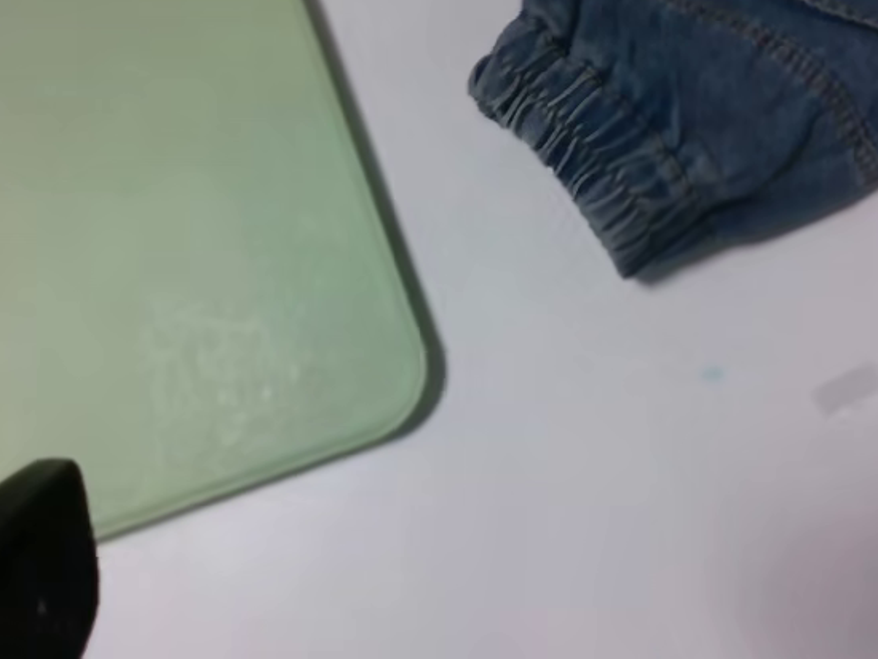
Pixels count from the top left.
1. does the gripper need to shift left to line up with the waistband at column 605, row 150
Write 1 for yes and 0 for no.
0
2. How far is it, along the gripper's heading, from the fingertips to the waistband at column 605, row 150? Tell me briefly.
Still 26.7 centimetres.
